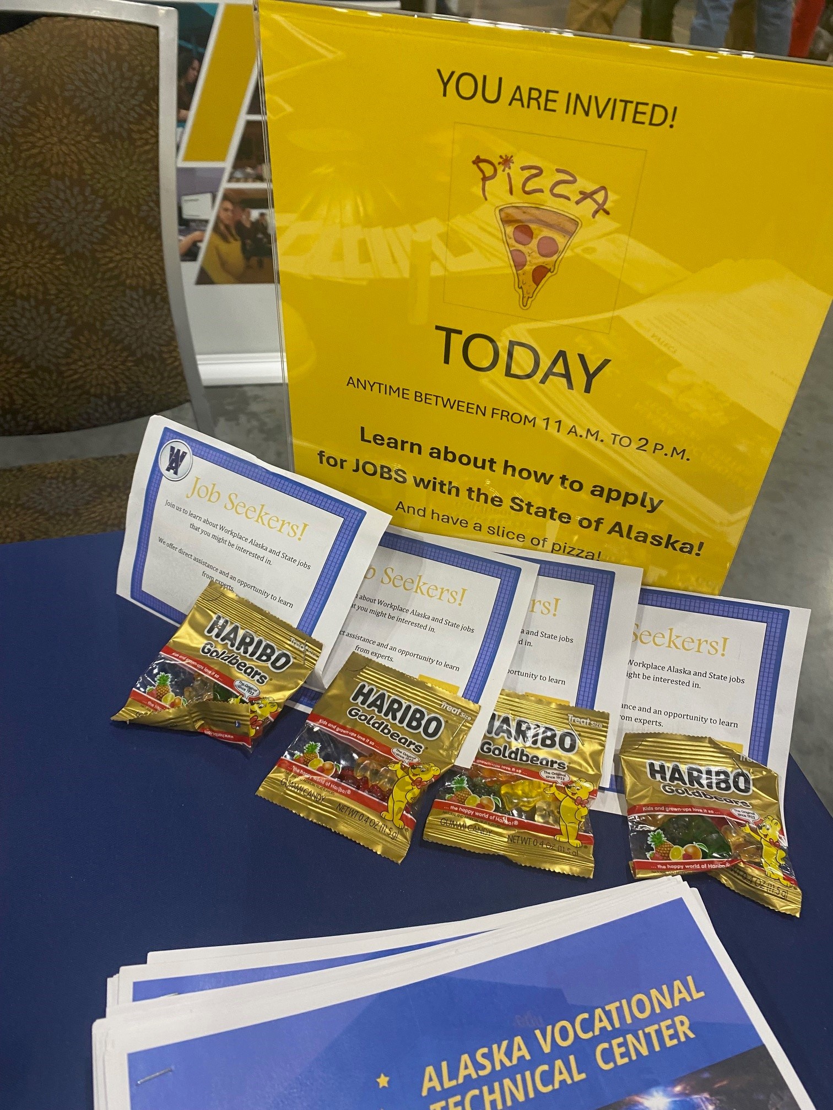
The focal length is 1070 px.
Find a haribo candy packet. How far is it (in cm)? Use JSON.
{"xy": [371, 754], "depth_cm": 45.9}
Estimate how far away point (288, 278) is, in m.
0.459
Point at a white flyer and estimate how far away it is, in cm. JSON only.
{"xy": [315, 952], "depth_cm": 39.9}
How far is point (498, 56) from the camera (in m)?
0.383
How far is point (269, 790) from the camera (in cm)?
45.1
